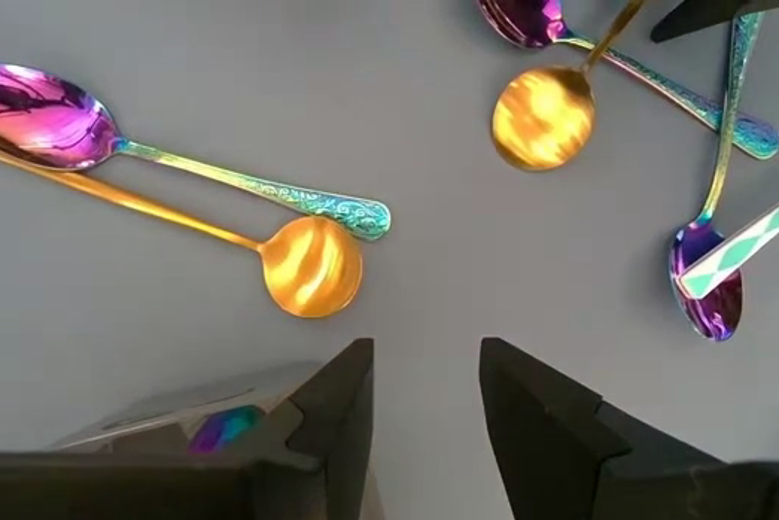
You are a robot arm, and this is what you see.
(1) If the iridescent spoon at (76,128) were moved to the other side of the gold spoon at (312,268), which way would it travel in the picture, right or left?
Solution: right
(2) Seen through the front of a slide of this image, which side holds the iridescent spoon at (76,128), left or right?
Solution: left
